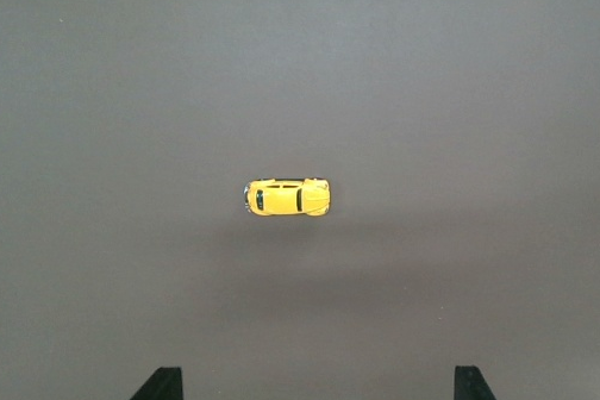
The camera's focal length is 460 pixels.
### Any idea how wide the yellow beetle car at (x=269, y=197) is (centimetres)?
Around 4.6 centimetres, I'd say.

